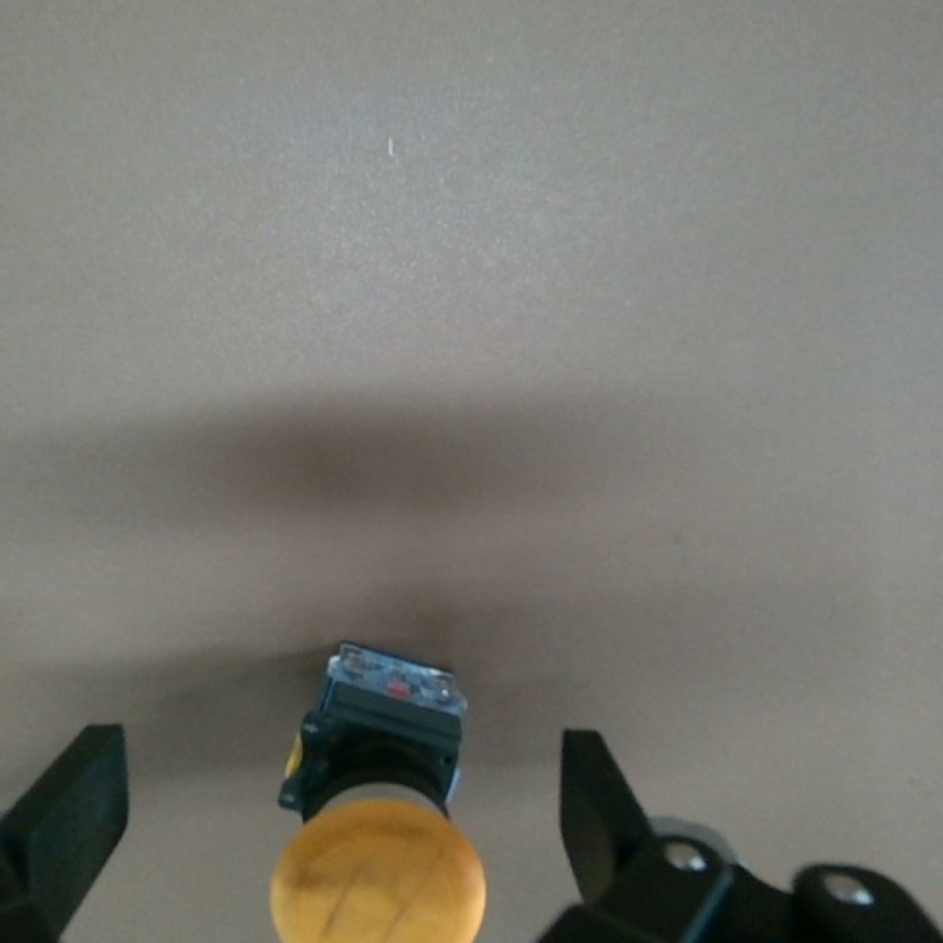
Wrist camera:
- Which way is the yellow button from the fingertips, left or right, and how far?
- Right by 6 mm
